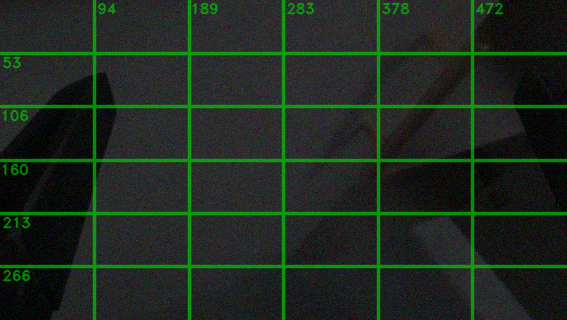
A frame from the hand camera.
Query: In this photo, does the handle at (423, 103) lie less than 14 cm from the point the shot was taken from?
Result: No.
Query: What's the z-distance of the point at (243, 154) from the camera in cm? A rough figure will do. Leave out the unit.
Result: 31
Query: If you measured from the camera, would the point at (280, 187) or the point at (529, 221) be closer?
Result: point at (280, 187)
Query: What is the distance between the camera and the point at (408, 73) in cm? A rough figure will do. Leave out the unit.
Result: 32
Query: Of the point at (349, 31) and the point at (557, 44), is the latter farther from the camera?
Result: Yes.
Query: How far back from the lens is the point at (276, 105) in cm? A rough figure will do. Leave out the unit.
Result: 27
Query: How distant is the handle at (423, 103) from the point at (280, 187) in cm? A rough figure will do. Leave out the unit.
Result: 12
